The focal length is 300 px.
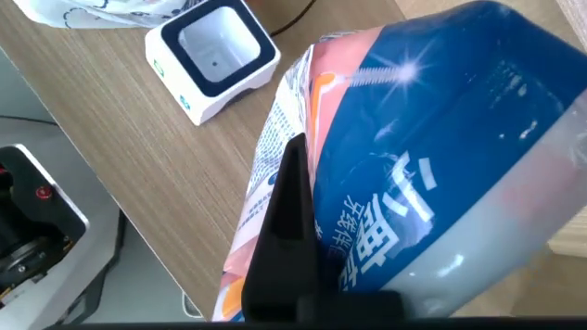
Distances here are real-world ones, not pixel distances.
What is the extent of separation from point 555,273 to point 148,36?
0.632 m

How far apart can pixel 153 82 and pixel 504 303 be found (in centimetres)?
57.0

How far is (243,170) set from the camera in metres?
0.355

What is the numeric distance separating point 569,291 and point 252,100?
0.508 metres

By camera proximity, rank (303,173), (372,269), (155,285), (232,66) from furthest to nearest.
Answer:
(155,285) > (232,66) > (303,173) > (372,269)

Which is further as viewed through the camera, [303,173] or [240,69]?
[240,69]

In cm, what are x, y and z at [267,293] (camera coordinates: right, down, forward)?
(-0.6, 2.9, 6.8)

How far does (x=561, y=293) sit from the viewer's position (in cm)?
42.9

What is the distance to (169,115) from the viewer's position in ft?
1.102

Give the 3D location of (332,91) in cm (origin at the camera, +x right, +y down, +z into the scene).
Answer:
(0.9, -1.7, 7.0)

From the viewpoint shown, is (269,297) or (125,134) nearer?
(269,297)

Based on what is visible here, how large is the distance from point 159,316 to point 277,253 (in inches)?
43.27

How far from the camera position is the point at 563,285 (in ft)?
1.432

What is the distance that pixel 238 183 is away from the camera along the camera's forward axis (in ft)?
1.153

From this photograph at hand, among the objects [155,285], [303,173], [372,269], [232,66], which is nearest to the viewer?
[372,269]

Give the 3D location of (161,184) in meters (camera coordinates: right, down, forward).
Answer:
(-0.141, 0.021, 0.325)

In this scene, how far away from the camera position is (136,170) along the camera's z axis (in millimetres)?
319

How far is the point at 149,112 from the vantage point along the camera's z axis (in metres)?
0.330

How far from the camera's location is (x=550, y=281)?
453 mm

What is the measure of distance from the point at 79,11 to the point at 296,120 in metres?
0.307

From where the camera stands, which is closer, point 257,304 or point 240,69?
point 257,304

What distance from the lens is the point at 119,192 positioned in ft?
1.017

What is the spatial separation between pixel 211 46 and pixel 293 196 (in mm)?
262
